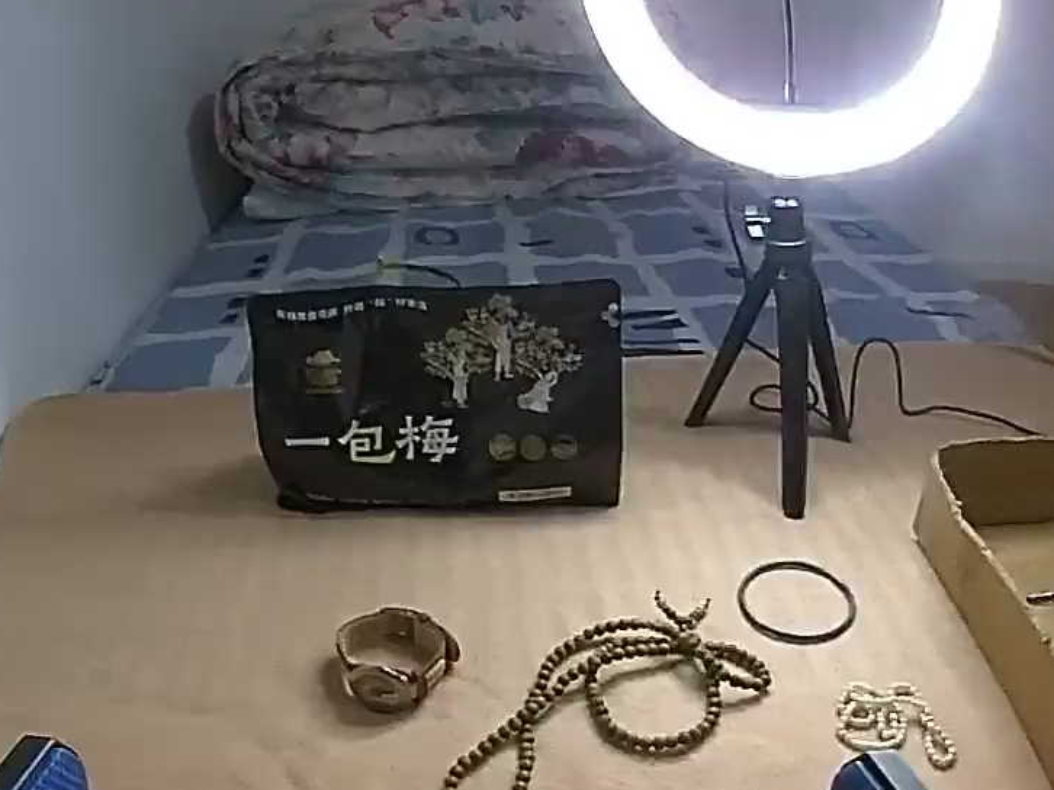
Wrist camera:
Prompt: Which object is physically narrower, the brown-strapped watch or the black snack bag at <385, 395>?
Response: The brown-strapped watch

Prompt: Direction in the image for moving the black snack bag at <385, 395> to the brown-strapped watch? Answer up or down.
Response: Down

